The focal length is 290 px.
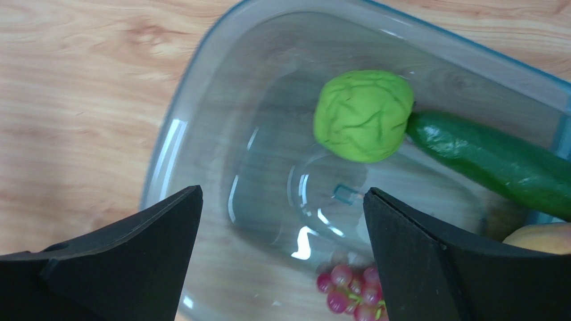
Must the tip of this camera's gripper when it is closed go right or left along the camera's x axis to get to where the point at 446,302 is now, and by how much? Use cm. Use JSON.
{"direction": "right", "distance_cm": 4.3}

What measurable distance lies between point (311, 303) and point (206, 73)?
247 millimetres

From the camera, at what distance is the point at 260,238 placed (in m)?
0.28

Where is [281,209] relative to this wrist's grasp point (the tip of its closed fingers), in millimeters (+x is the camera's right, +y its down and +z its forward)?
(0, 31, 127)

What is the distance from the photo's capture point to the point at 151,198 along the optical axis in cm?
29.1

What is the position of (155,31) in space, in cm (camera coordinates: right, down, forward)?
(-11.6, -11.7, 26.2)

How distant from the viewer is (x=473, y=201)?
9.96 inches

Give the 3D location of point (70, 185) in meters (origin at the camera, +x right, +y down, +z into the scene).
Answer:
(-0.223, 0.028, 0.301)

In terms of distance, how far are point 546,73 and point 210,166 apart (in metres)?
0.29

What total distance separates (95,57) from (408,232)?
30.9 cm

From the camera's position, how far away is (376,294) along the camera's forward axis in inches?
9.65

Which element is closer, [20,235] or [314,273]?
[314,273]

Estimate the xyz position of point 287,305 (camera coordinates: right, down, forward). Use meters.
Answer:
(0.006, 0.150, 0.293)

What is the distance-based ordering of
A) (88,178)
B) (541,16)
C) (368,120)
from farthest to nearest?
1. (88,178)
2. (541,16)
3. (368,120)

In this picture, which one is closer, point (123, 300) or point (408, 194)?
point (123, 300)

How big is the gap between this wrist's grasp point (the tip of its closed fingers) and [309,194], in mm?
125

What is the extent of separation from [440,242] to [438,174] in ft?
0.65

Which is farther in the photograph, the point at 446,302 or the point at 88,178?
the point at 88,178

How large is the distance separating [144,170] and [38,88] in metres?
0.14

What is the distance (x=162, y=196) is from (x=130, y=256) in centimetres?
22.0

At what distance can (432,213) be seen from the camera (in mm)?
259

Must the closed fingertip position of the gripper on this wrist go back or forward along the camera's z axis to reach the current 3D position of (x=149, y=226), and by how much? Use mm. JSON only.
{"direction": "back", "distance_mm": 55}

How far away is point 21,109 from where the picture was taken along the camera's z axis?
293 mm

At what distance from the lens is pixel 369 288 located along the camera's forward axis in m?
0.25

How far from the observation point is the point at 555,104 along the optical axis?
232 millimetres

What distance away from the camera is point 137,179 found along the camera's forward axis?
0.29 meters

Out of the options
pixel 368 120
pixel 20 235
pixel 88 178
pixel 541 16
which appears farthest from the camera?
pixel 20 235
